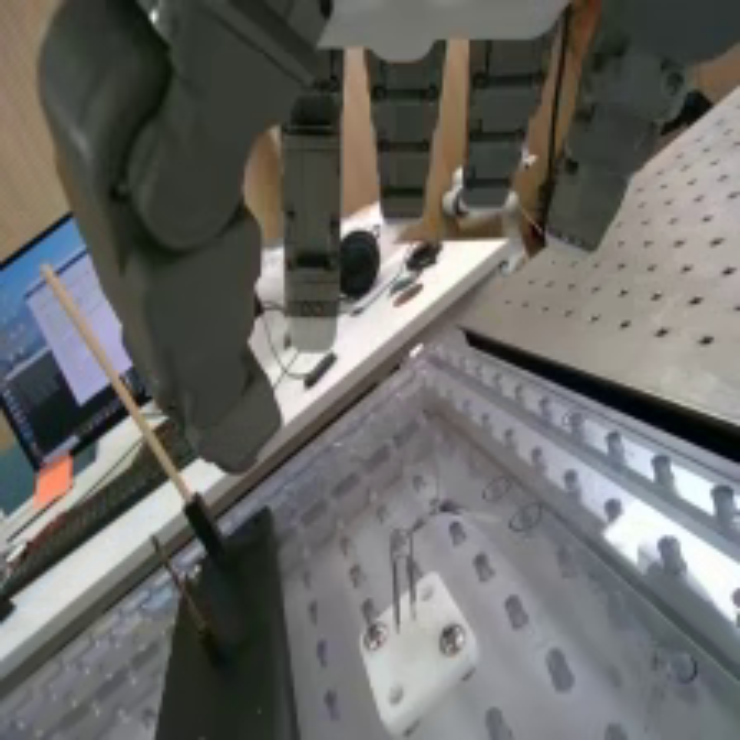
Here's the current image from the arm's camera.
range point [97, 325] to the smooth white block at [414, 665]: 98 centimeters
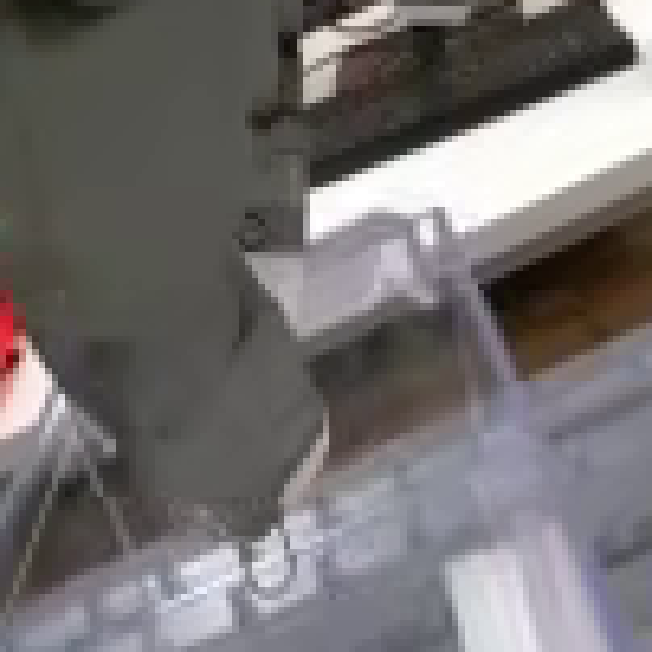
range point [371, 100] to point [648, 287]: 123 centimeters
